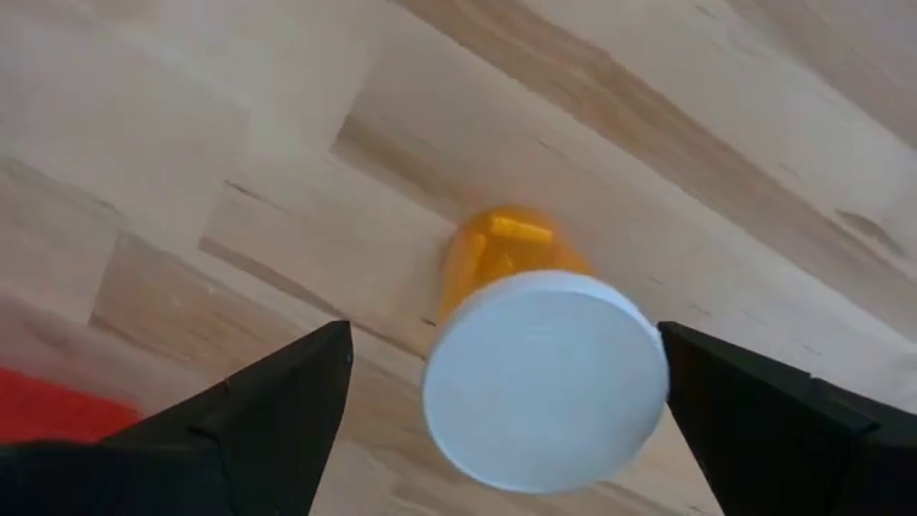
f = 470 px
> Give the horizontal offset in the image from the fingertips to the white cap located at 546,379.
0.3 cm right.
